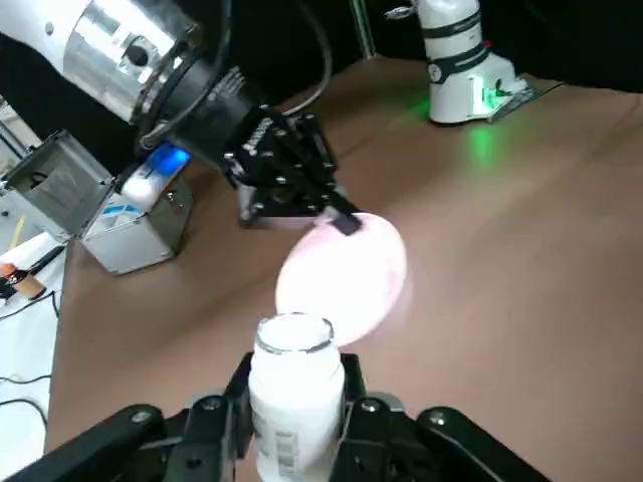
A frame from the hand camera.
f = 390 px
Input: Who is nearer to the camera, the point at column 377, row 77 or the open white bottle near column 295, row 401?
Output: the open white bottle near column 295, row 401
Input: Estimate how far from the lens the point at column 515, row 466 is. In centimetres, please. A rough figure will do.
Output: 8 centimetres
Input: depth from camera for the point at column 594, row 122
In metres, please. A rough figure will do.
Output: 0.72 metres
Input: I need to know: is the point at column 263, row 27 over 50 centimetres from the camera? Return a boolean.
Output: true
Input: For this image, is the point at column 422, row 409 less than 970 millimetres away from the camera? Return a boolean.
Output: true
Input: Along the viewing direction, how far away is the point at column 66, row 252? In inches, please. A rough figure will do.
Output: 42 inches
